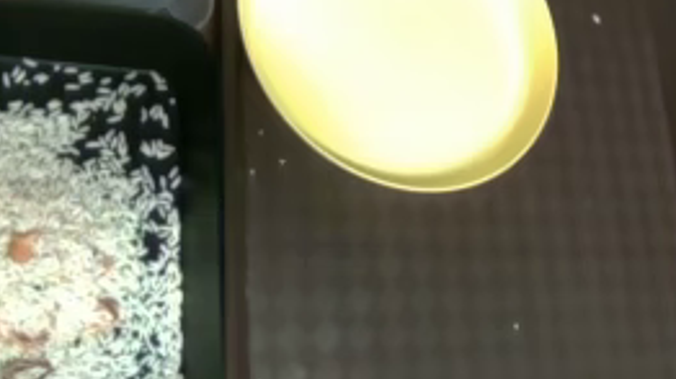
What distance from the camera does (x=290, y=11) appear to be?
0.432 meters

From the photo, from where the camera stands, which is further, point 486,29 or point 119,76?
point 486,29

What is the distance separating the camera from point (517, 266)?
449 millimetres

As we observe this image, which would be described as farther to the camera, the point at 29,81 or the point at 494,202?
the point at 494,202

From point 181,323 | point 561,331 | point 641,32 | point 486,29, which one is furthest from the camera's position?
point 641,32

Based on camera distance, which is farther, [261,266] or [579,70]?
[579,70]

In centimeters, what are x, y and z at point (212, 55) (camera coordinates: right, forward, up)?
(-5.7, 37.8, 6.1)

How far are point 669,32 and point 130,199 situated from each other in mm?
358

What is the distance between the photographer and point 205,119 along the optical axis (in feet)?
1.271

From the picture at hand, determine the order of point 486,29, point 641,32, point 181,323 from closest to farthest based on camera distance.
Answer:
point 181,323
point 486,29
point 641,32

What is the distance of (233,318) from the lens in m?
0.383

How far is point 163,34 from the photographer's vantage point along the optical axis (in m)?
0.375

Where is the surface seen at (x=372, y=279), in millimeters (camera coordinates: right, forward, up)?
(17, 415, -44)

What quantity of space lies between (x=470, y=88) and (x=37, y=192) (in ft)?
0.767

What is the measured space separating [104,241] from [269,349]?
3.51 inches

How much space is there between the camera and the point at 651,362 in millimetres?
466

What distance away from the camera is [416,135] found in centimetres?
44.2

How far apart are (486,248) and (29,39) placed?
0.248m

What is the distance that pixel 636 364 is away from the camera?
46.2 cm

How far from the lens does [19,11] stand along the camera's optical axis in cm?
35.3

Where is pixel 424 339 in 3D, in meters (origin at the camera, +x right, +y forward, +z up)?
(0.043, 0.418, -0.074)

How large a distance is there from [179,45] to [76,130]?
0.060m

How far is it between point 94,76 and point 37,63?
0.026 m
